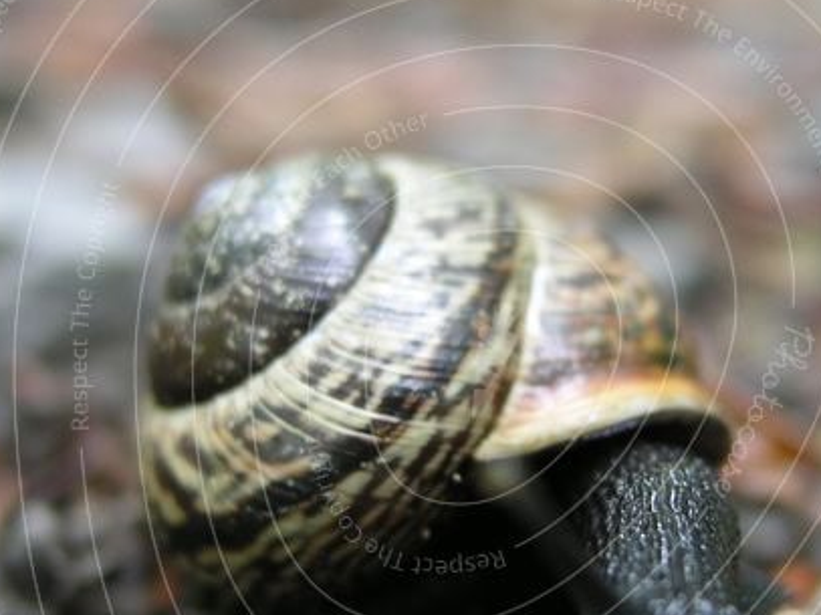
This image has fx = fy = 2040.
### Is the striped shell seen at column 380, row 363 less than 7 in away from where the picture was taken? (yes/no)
yes

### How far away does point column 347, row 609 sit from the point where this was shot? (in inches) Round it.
3

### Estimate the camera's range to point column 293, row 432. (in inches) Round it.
3

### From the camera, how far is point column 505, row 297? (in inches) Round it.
3

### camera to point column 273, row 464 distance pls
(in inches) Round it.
3

